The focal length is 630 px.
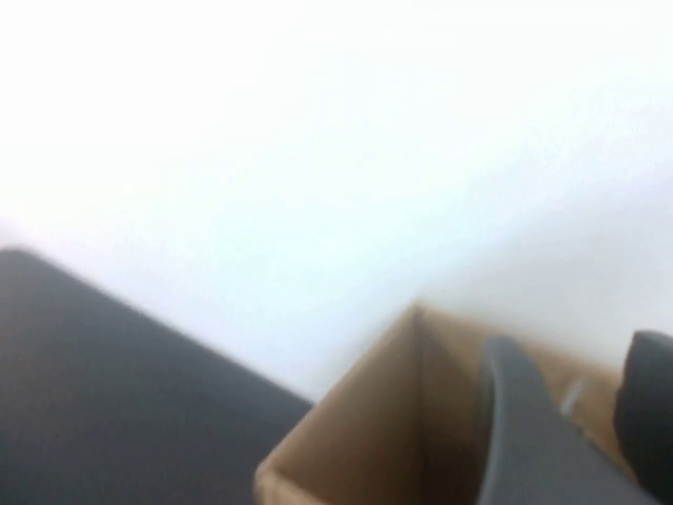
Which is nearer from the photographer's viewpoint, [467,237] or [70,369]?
[467,237]

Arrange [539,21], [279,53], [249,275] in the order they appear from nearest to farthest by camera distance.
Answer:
1. [539,21]
2. [279,53]
3. [249,275]

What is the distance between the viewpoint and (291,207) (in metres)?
0.344

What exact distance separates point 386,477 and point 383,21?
0.656ft

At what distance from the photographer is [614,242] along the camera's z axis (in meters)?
0.243

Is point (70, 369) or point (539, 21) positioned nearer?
point (539, 21)

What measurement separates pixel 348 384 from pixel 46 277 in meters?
0.419

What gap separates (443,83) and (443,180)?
0.139ft

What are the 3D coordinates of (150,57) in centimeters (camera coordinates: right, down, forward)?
(-9.8, -11.3, 35.5)

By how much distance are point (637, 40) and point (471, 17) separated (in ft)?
0.191

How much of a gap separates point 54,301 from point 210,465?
0.793ft

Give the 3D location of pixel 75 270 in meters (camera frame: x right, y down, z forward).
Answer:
(-0.224, 0.010, 0.565)

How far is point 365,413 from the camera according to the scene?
0.862 feet

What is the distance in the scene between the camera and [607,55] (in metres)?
0.213

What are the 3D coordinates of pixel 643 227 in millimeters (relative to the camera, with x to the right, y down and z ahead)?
(116, -12, 234)

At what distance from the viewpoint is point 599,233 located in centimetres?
24.5

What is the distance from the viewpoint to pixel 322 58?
0.930ft

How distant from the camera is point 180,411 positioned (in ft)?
1.390

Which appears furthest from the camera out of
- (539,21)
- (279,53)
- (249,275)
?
(249,275)

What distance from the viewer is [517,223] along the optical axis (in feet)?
0.867

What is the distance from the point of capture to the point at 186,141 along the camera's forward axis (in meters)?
0.372

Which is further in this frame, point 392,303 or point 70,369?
point 70,369

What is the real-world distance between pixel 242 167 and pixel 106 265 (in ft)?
0.729
